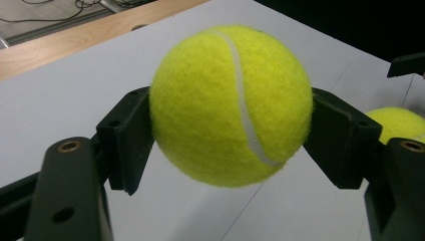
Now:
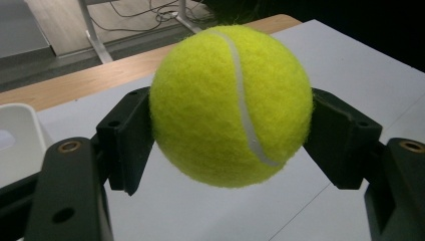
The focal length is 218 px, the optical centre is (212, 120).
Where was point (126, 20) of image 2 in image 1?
[36, 8]
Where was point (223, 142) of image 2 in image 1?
moved
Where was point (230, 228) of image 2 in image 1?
out of view
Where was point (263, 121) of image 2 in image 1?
moved
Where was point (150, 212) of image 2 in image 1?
out of view
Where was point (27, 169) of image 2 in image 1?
out of view
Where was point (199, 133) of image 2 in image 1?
moved
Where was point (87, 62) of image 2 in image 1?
out of view
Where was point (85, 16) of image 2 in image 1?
out of view
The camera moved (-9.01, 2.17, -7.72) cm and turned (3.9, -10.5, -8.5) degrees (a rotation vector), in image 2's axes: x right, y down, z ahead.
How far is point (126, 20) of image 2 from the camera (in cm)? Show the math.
In image 1: (36, 8)
Lens distortion: small
Without the rotation = (36, 8) rotated by (-3.9, 10.5, 8.5) degrees = (112, 19)
Parallax in x = 112 − 126 = -14 px
Pixels from centre = 112 − 212 = -100 px
Depth = (focal length × move right − pixels from centre × move ahead) / parallax = (218 × (-9.01) − (-100) × (-7.72)) / (-14) = (-1964.18 − 772) / (-14) = -2736.18 / (-14) = 195.4 cm
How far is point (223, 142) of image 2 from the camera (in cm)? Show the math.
In image 1: it moved, so can't triangulate
Estimated depth ≈ 6.1 cm
